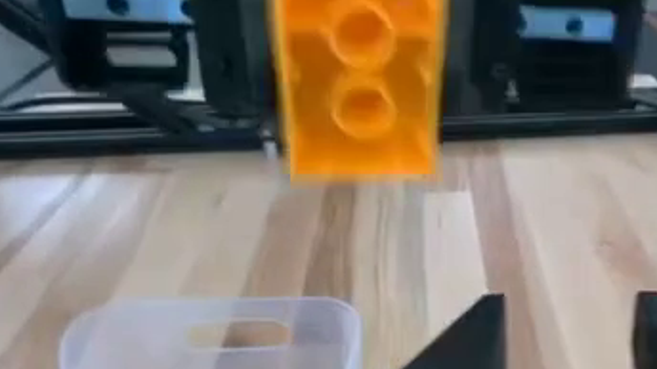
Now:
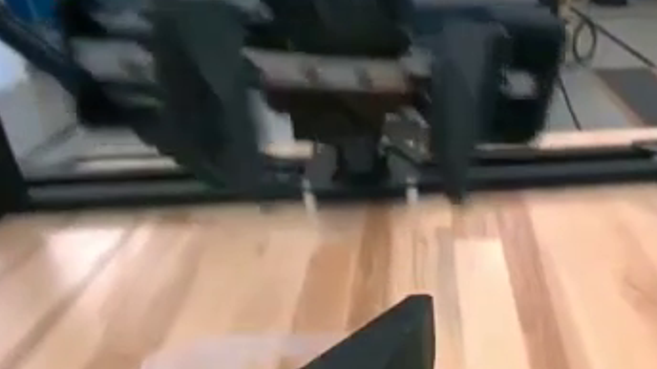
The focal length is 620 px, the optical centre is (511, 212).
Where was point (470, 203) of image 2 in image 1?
[443, 154]
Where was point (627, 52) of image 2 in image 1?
out of view
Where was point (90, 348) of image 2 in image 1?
[30, 306]
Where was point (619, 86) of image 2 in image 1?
hidden
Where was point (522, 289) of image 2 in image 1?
[491, 245]
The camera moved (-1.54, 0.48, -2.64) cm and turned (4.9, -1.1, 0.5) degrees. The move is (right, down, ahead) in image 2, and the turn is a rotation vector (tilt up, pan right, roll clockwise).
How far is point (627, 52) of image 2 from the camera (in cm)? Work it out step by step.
In image 1: out of view, so can't triangulate
Depth ≈ 504.8 cm
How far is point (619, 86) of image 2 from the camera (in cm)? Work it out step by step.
In image 1: hidden, so can't triangulate
Depth ≈ 421.4 cm
